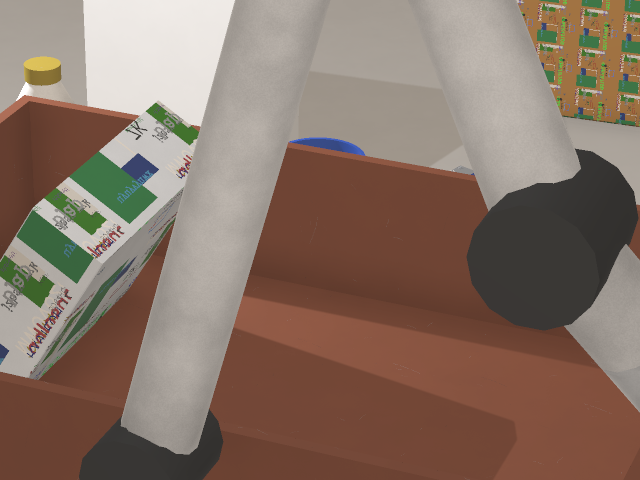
Depth of the box at (91,240) from the viewer? Use feet. Return JSON.
Answer: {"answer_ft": 4.9}
Between the box at (91,240) and pixel (551,336), what's the distance? Use feet. Return JSON.
Answer: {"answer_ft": 1.3}
From the camera, how far is pixel (219,443)? Use feet. Return JSON.
Answer: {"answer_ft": 4.3}
